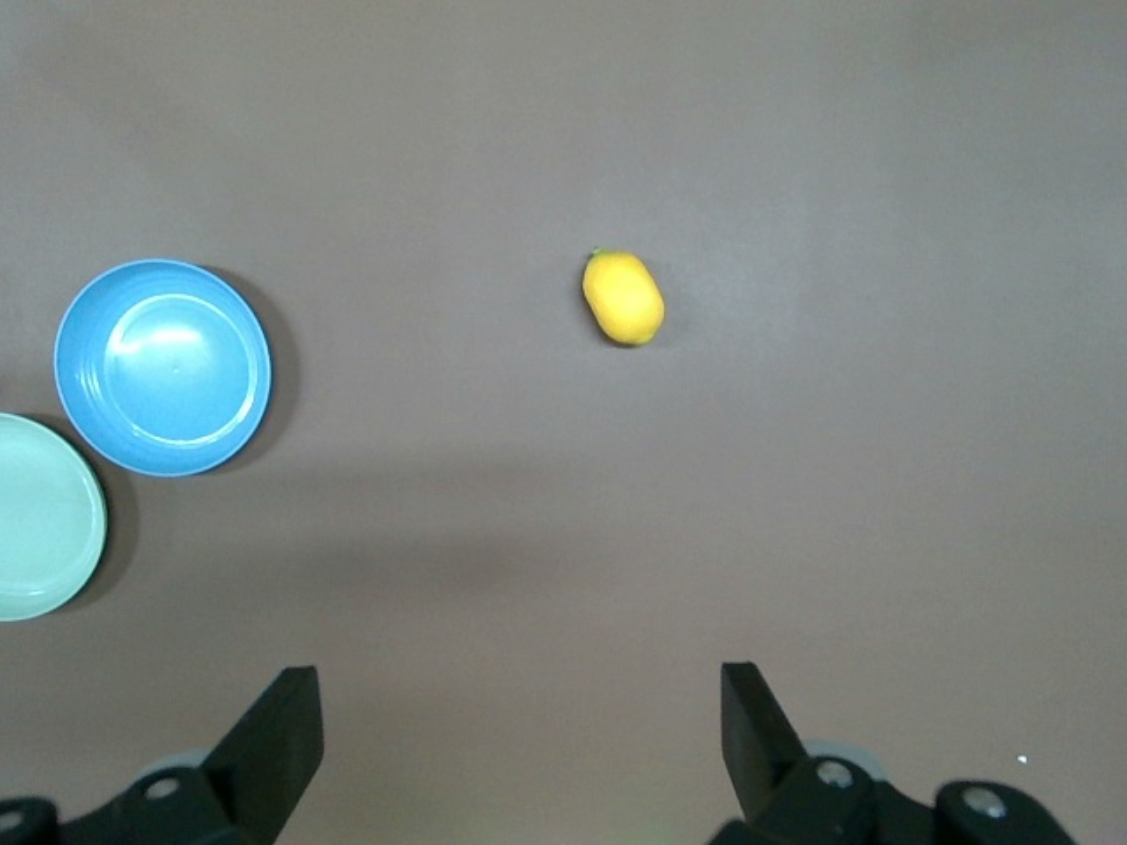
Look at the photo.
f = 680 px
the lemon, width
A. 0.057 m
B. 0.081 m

A

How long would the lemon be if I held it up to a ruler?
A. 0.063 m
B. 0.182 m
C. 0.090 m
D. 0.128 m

C

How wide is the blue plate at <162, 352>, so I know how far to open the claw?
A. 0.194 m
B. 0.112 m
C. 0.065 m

A

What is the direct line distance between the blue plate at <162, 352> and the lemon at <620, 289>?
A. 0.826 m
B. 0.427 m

B

